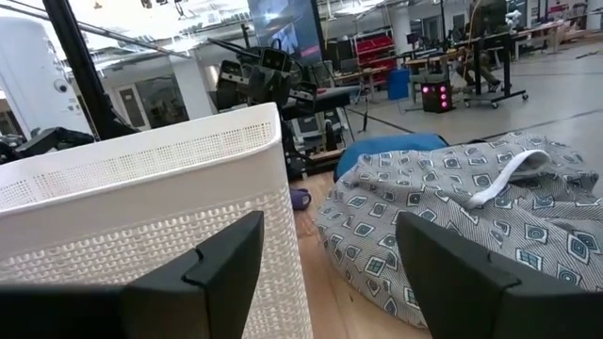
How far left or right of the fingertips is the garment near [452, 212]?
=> Approximately 13.1 centimetres right.
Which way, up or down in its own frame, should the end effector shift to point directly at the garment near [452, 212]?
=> Move the gripper down.
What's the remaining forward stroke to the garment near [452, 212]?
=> About 16.1 centimetres.
